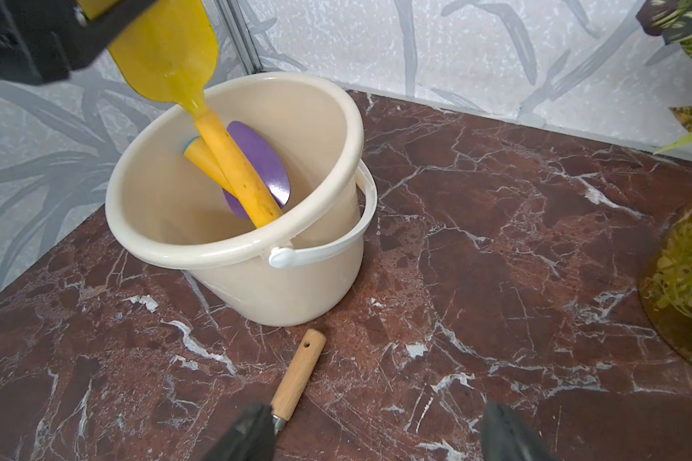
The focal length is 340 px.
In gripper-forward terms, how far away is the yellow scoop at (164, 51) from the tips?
about 7.6 in
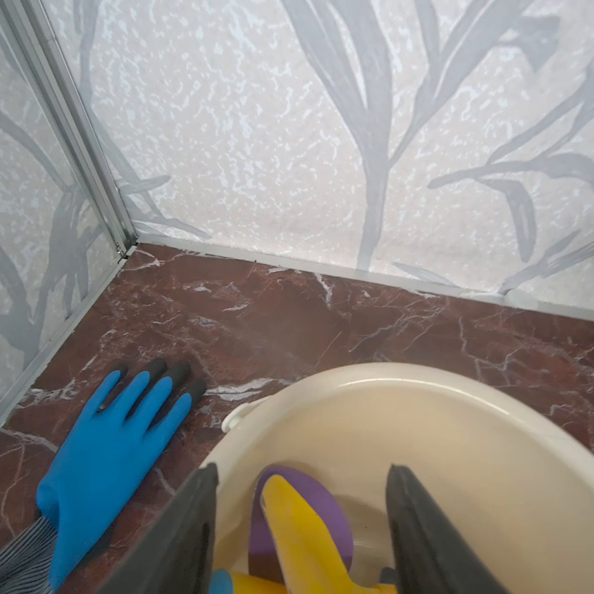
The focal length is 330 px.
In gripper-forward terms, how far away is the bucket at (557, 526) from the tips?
about 1.4 in
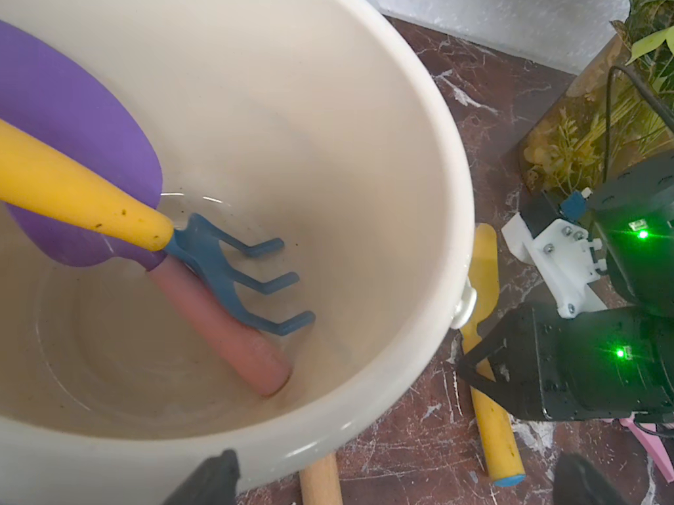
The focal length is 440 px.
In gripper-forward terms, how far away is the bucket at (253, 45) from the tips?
about 7.4 in
